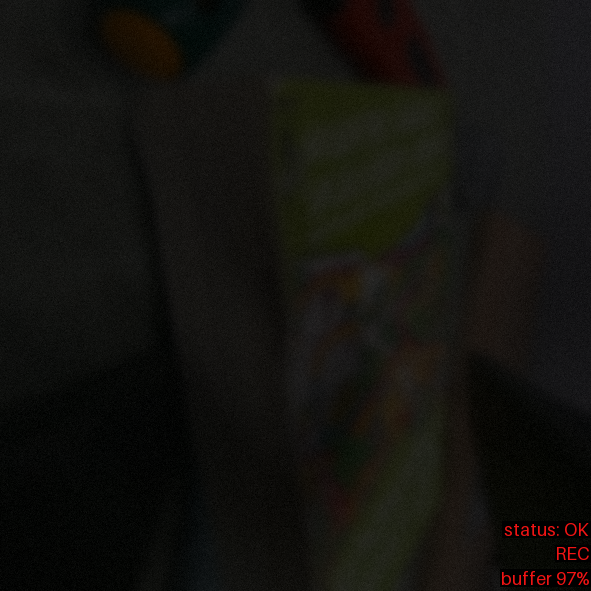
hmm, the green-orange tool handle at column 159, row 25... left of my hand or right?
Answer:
left
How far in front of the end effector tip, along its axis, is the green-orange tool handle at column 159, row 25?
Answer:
approx. 25 millimeters
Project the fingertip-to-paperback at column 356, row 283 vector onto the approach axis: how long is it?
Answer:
approx. 21 millimeters
